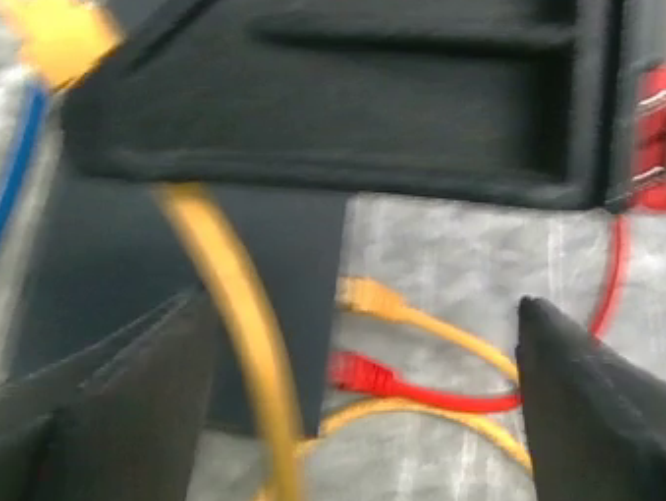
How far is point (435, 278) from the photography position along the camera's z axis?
1.083 feet

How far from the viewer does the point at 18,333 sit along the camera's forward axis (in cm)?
21.6

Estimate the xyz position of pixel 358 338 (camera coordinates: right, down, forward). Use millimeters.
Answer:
(10, 34, 302)

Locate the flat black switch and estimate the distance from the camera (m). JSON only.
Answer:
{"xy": [291, 283], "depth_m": 0.264}

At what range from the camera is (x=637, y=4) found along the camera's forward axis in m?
0.091

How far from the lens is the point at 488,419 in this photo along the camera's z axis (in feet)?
1.068

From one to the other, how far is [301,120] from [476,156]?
0.084 feet

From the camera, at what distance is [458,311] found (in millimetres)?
332

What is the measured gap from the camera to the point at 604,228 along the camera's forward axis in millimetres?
398

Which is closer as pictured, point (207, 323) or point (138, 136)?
point (138, 136)

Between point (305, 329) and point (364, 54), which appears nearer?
point (364, 54)

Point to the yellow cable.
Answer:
[252, 372]

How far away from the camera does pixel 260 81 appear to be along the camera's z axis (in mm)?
111

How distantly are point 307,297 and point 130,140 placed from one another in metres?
0.155

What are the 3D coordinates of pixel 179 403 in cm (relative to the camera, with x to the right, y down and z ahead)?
(-2.5, 2.5, 12.9)

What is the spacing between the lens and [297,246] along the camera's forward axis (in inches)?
10.58

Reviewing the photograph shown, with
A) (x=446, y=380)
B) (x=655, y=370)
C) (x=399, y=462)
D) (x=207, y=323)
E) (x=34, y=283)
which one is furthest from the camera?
(x=655, y=370)

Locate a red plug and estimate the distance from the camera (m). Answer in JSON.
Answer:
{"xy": [366, 374], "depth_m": 0.282}

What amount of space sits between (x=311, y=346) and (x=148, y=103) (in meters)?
0.159

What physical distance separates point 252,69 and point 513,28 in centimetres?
3.7
